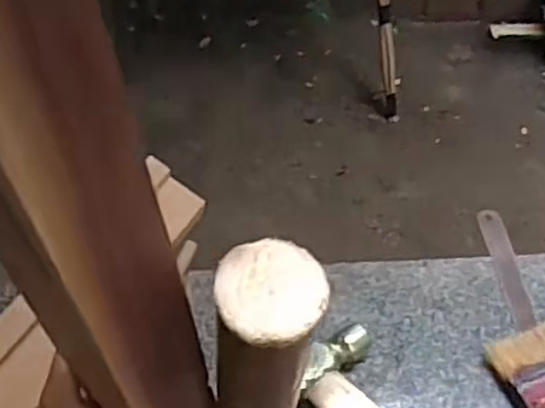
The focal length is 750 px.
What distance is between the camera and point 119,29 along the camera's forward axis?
243.6 cm

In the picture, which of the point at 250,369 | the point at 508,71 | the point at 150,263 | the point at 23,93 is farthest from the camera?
the point at 508,71

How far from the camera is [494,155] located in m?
2.09

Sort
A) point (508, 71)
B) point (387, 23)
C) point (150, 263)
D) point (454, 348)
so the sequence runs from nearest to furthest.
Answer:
point (150, 263)
point (454, 348)
point (387, 23)
point (508, 71)

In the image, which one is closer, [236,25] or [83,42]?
[83,42]

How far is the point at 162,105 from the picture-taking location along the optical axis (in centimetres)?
227.1

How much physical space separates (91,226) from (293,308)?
6.9cm

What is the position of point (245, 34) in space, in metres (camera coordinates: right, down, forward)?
(-0.082, -0.533, 2.399)

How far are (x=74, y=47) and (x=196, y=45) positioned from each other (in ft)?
7.55

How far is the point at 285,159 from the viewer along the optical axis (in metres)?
2.11

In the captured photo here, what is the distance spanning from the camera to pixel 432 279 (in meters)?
0.61

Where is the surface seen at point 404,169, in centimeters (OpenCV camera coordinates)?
(36.0, -9.3, 202.7)

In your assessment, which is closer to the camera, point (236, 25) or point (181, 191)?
point (181, 191)

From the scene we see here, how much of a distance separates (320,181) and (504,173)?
0.51m

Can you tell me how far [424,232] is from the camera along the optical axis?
1991 mm

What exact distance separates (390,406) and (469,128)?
1.73 meters

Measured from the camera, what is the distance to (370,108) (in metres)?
2.31

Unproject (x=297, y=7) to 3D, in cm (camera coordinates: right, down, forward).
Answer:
(8.2, -62.0, 240.6)

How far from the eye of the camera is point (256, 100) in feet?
7.51

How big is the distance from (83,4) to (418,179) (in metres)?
1.91

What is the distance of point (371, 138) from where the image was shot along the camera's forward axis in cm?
217.2

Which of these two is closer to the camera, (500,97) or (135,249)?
(135,249)

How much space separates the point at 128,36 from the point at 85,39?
7.941ft
